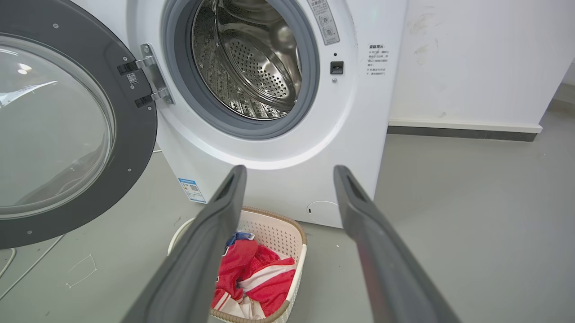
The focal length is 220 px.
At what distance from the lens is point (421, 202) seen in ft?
2.375

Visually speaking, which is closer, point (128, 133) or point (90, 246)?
point (128, 133)

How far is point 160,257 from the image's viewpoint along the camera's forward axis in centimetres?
67.2

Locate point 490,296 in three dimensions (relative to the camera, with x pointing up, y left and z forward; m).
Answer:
(-0.319, -0.483, 0.491)

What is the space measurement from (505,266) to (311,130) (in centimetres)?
60.7

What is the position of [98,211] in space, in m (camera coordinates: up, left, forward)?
(-0.116, 0.419, 0.491)

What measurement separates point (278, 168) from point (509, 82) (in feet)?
3.067

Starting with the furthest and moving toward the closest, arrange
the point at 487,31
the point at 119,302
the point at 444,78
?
the point at 444,78 > the point at 487,31 > the point at 119,302

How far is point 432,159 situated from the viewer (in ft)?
2.874

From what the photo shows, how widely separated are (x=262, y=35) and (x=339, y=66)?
46.8cm

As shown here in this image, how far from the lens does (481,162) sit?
827 millimetres

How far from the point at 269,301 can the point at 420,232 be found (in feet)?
1.535

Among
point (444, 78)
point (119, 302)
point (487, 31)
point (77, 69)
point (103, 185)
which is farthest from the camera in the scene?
point (444, 78)

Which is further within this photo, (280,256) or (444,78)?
(444,78)

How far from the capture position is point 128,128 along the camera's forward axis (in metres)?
0.485

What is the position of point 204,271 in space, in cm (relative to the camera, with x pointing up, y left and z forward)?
(-3.4, 2.4, 6.7)

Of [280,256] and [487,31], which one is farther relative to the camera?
[487,31]

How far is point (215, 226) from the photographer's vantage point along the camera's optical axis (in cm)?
8.0

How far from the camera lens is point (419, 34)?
0.775m

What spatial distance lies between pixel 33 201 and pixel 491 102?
1393 millimetres

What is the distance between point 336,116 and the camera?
0.443 metres

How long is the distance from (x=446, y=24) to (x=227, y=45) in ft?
2.491

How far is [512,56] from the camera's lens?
0.733m
